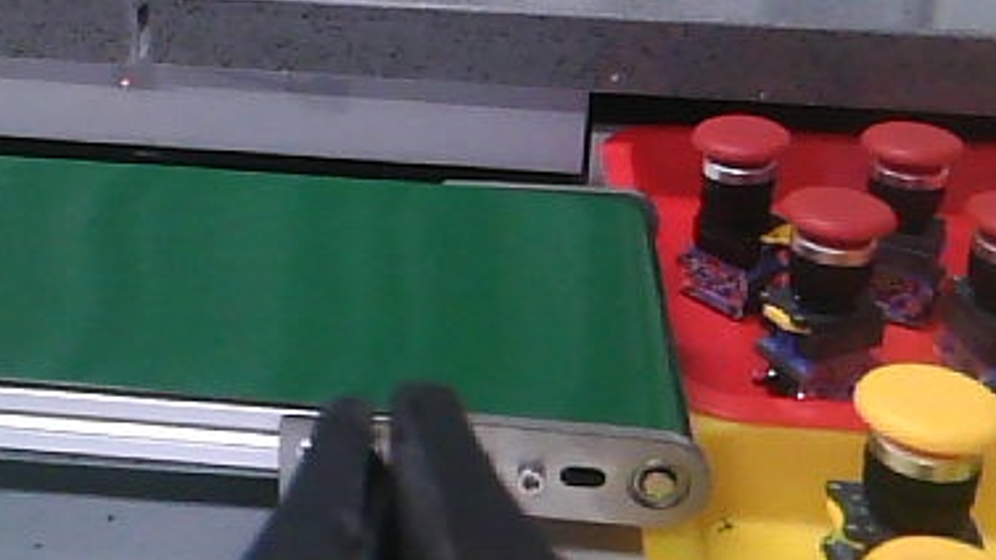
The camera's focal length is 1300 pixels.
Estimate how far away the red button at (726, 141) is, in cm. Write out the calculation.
True span ≈ 3.6 cm
Endpoints: (693, 141), (788, 141)
Span in pixels = 788 − 693 = 95 px
Depth = focal length × true span / span in pixels = 1300 × 3.6 / 95 = 49.3 cm
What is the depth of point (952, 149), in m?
0.506
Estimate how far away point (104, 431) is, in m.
0.358
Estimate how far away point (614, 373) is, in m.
0.369
